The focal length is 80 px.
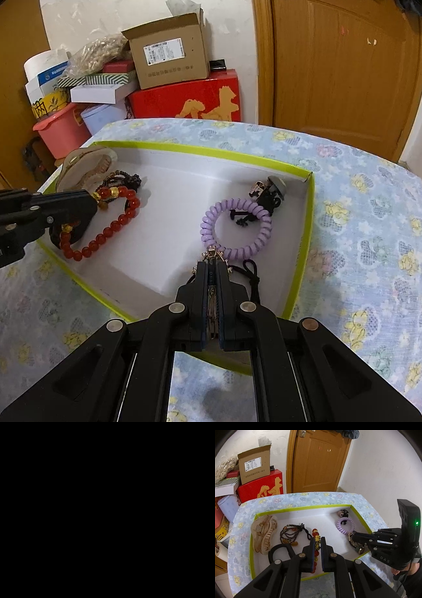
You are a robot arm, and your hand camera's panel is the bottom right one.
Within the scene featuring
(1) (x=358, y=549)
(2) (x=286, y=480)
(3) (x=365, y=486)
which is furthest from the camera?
(3) (x=365, y=486)

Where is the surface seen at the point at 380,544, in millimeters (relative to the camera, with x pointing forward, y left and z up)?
(109, -120, -49)

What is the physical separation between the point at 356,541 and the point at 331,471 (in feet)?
3.752

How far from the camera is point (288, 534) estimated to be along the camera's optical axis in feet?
0.525

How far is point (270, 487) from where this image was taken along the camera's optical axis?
21.07 inches

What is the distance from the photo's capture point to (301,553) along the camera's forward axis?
0.264 feet

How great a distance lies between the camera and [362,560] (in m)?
0.153

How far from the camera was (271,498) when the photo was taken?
0.244m

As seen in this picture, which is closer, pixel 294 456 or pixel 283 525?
pixel 283 525

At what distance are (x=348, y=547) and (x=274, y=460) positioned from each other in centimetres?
83.4

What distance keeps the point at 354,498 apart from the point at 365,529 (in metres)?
0.205

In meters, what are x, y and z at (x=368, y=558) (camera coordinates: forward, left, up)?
(0.158, -0.134, -0.104)

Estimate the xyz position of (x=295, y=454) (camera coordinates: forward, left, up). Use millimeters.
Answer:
(547, 205, 612)

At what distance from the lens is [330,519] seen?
0.224m

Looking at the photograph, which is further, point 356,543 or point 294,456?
point 294,456

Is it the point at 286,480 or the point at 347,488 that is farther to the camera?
the point at 347,488

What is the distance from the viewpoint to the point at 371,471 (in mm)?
803

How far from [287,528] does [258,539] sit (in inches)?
2.79

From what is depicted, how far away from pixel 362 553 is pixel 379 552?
2.77 inches

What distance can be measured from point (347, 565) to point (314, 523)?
0.148 metres

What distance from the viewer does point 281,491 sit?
64.8cm

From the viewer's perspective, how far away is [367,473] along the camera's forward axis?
86.2 cm

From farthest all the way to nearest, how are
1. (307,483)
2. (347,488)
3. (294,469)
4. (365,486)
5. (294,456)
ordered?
1. (347,488)
2. (365,486)
3. (307,483)
4. (294,469)
5. (294,456)
